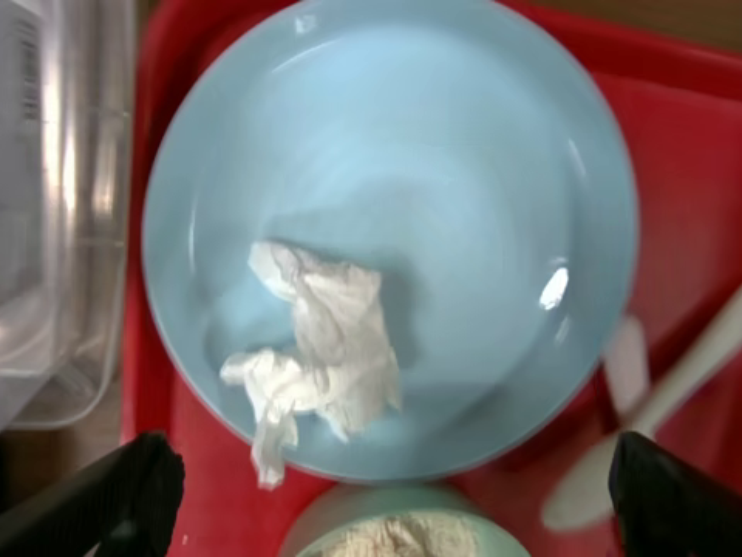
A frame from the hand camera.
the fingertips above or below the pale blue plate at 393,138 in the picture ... below
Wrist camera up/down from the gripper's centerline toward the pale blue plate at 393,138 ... up
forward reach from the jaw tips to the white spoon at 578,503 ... 8.0 centimetres
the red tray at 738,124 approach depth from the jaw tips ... 15.6 centimetres
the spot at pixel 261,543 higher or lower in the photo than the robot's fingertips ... lower
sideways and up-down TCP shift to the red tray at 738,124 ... right: 15.1 centimetres, up: 3.7 centimetres
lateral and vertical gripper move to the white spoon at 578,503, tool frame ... right: 7.9 centimetres, down: 10.9 centimetres
